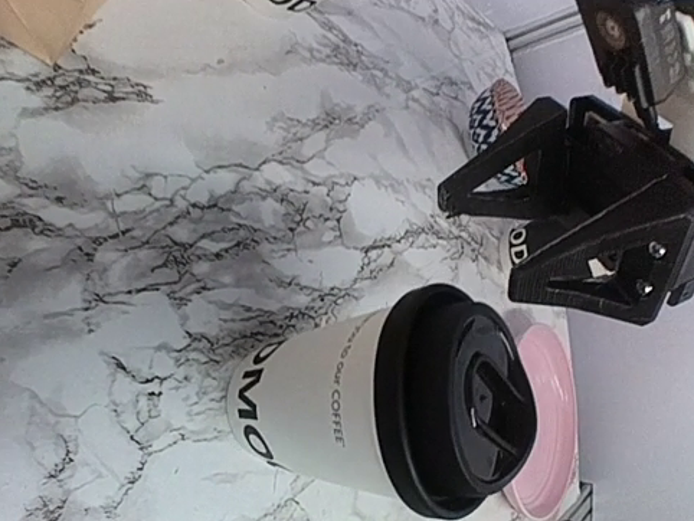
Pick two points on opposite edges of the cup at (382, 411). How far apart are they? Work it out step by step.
Actual size ≈ 7.4 cm
Edges: (349, 320), (419, 512)
Apparent size = √((419 - 349)² + (512 - 320)²) = 204 px
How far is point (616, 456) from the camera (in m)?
0.627
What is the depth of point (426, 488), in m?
0.153
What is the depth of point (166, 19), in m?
0.227
